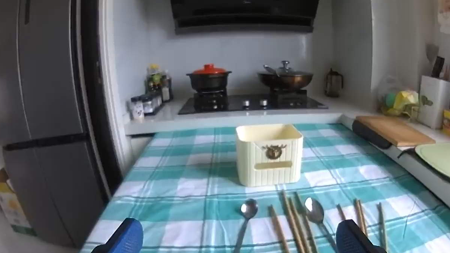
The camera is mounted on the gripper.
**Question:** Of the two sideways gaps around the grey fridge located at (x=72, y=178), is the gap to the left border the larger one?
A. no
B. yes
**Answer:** A

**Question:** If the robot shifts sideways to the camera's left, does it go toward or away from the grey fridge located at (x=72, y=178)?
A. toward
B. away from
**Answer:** A

